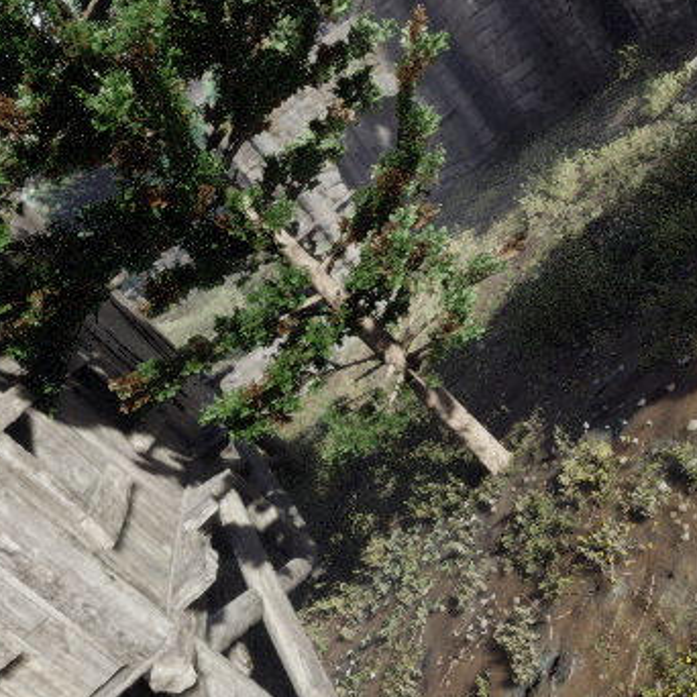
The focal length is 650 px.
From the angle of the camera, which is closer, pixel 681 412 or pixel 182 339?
pixel 681 412

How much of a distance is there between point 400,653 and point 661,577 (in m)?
3.72

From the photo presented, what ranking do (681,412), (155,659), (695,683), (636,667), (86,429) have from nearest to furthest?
1. (695,683)
2. (636,667)
3. (155,659)
4. (681,412)
5. (86,429)

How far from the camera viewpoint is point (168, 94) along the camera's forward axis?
15.1ft

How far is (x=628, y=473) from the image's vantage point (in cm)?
599

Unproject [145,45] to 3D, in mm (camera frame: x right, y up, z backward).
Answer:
(-1302, 1983, -4400)

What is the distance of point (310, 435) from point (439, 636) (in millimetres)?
9575

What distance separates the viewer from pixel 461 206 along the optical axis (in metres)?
19.2

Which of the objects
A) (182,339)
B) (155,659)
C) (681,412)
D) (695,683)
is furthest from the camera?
(182,339)

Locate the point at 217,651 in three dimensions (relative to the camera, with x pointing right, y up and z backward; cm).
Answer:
(-103, -245, -543)

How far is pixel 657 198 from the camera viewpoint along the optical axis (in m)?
9.72

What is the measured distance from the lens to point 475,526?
7911 mm

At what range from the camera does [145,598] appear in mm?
5241

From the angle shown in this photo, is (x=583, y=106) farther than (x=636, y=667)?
Yes

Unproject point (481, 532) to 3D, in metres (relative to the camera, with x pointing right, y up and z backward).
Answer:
(1.64, -2.22, -7.76)

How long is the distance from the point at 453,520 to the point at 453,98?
14.8 m

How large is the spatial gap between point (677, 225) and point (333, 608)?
23.9ft

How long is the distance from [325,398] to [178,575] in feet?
37.6

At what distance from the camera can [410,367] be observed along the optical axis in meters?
7.69

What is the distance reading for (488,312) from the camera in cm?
1210

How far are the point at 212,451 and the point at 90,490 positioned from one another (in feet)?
9.71

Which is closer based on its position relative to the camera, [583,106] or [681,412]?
[681,412]

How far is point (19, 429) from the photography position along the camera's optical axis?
6281 millimetres
